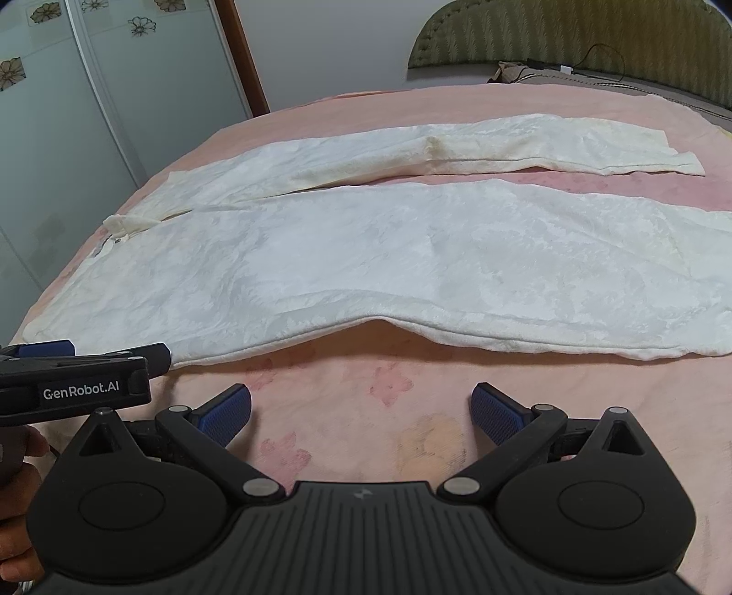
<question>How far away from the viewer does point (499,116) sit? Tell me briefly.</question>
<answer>Measured from the camera, point (499,116) is 19.0 in away.</answer>
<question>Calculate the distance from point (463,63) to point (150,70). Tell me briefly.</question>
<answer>The straight-line distance between point (463,63) and point (150,70) is 47.8 in.</answer>
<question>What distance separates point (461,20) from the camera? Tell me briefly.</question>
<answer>In camera coordinates, point (461,20) has a depth of 39.0 in.</answer>
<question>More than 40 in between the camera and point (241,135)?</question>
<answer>no</answer>
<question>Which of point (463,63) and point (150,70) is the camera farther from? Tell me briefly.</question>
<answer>Of the two, point (463,63) and point (150,70), the farther is point (463,63).</answer>
